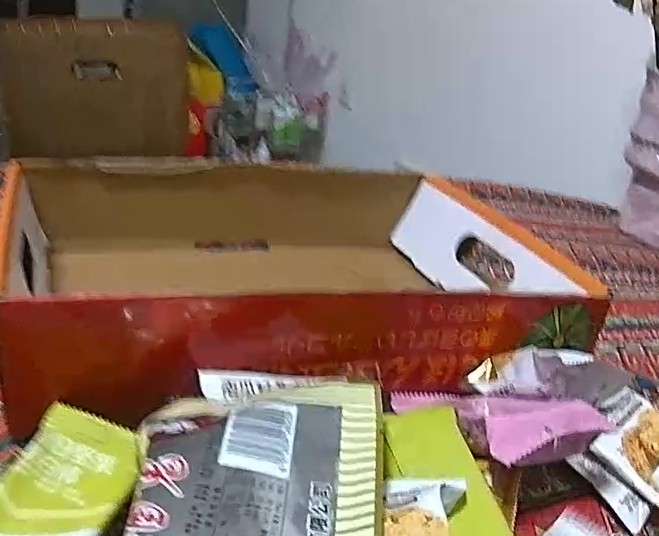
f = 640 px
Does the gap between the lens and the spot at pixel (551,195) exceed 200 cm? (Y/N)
N
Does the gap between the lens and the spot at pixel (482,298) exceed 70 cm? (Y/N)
N
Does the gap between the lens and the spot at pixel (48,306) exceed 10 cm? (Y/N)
Y
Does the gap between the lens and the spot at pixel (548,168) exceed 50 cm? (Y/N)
Y
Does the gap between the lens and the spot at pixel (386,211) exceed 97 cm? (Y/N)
N
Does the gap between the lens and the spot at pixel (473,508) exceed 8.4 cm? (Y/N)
Y
